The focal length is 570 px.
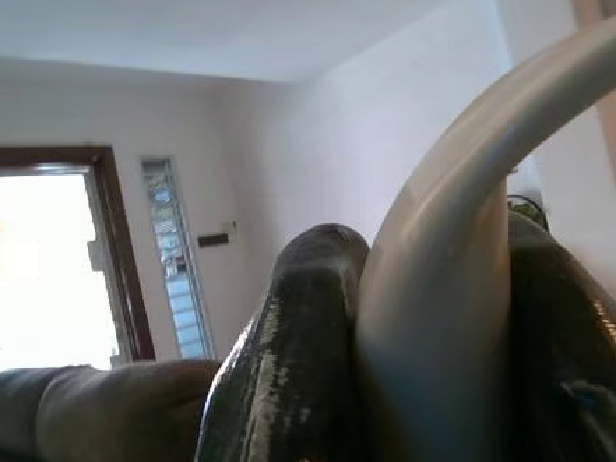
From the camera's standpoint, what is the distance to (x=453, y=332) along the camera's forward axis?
62mm

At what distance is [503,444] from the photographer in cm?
6.3

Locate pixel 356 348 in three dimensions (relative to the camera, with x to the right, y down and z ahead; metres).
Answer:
(0.006, 0.014, 0.069)

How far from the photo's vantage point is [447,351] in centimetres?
6.3

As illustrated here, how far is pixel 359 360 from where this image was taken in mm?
68

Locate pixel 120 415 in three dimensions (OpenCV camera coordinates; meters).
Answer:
(-0.294, 0.291, 0.910)

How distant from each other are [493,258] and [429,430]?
0.022 metres

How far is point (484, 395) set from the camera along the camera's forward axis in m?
0.064

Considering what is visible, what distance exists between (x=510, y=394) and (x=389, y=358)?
0.049 feet

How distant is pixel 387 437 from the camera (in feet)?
0.218

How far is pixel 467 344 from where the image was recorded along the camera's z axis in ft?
0.204

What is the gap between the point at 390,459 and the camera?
66 millimetres

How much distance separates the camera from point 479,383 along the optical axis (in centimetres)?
6.3

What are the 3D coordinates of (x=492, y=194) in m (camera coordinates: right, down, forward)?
(0.021, -0.004, 0.062)
